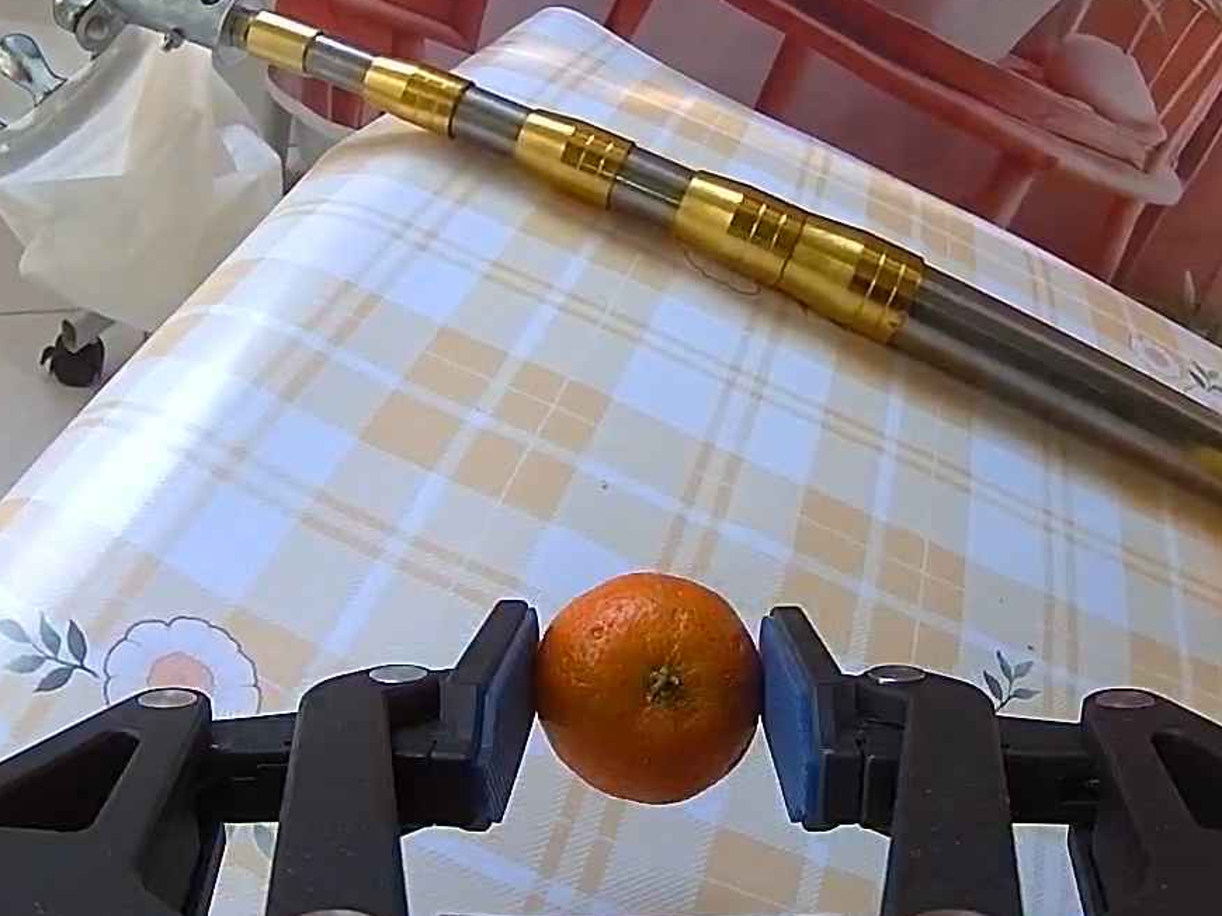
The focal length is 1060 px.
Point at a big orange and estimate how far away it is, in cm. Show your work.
Pixel: (649, 673)
Edges: (548, 739), (749, 638)
Size in the image = √((749 - 548)² + (739 - 638)²) = 225 px
Real size ≈ 3.0 cm
Distance from the camera = focal length · real size / size in the image = 1060 · 3.0 / 225 = 14.1 cm
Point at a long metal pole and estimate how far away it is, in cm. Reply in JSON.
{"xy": [860, 281], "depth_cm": 32.3}
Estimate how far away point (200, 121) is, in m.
0.40
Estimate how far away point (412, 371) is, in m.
0.26
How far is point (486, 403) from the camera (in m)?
0.26
